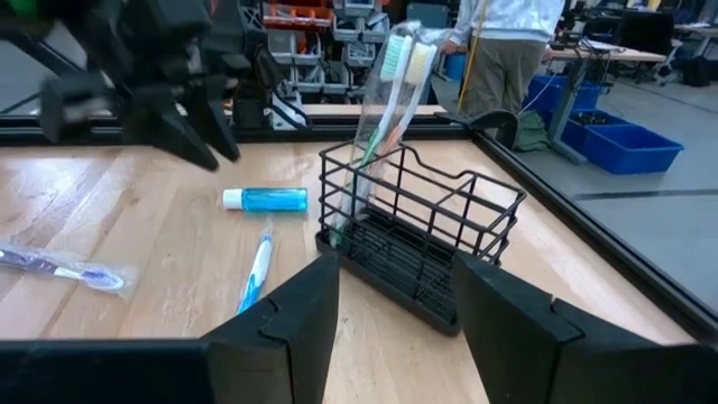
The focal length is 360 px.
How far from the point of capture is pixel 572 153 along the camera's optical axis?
2723mm

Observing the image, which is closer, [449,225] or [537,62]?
[449,225]

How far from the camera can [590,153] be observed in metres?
2.717

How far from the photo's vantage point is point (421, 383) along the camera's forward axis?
245mm

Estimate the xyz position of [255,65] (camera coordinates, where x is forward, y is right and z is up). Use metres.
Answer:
(0.493, -0.144, 0.190)

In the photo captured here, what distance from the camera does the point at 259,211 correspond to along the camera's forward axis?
1.307 ft

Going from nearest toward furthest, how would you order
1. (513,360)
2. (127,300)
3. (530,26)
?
(513,360), (127,300), (530,26)

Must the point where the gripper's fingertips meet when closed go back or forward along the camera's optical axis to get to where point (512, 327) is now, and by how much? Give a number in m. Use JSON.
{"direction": "back", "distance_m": 0.037}

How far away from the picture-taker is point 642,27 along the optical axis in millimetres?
3664

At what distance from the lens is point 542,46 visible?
194.8 centimetres

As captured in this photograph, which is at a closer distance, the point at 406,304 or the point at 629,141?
the point at 406,304

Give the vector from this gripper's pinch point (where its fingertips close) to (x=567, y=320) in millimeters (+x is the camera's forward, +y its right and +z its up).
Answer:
(-45, 26, -2)

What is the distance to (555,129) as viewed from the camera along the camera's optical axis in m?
2.840

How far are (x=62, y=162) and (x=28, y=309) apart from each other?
0.268 metres

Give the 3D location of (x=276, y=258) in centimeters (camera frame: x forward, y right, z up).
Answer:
(33.9, -7.9, -5.0)

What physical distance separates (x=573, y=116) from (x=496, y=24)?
1481 millimetres

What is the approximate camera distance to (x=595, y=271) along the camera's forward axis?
1.167 feet

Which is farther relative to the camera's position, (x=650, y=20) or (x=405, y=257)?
(x=650, y=20)

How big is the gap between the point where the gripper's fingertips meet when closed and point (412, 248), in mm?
248

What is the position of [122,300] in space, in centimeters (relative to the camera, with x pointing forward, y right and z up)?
(28.5, -18.8, -7.5)

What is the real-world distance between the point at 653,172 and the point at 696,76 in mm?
3515

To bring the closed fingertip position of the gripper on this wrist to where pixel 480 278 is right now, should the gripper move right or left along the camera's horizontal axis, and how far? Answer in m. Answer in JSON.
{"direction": "right", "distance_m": 0.018}

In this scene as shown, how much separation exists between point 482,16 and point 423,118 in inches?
62.00

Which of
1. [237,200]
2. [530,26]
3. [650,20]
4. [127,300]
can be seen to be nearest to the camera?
[127,300]

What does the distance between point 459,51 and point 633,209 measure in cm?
141.5

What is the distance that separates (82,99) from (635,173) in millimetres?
3235

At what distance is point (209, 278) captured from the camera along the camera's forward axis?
311mm
